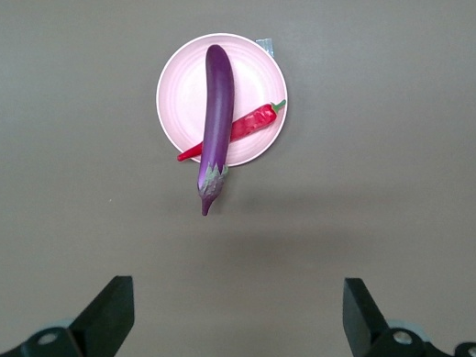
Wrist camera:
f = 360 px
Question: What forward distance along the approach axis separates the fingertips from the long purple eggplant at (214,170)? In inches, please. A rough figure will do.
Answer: 13

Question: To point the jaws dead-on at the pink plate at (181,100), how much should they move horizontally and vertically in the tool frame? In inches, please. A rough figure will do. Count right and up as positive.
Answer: [-5, +4]

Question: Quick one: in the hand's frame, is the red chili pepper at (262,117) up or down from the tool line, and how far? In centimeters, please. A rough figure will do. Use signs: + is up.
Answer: +8

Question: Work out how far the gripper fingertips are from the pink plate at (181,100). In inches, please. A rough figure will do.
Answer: 17

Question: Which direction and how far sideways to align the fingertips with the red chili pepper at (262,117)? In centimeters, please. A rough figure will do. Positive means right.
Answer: +1

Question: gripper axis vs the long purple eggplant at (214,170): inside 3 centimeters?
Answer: No

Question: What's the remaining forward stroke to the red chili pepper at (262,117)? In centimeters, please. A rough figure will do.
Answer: 36

